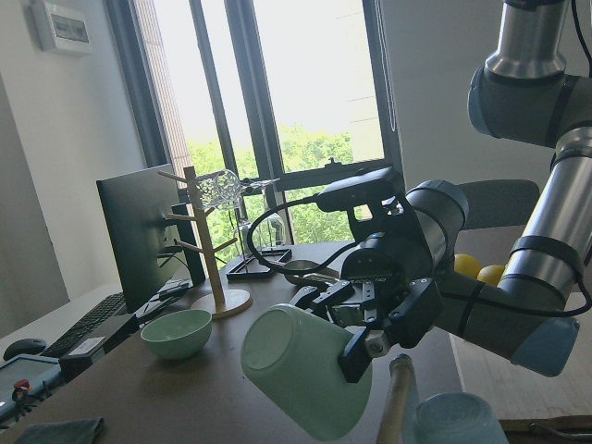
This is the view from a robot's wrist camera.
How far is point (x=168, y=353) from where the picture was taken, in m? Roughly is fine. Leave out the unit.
0.78
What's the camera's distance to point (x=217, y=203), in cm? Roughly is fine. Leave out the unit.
93
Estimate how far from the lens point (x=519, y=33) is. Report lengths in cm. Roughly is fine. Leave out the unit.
52
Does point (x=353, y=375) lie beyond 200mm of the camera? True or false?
True.
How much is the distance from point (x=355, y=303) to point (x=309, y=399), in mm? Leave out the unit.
98
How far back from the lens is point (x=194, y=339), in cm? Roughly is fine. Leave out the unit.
77
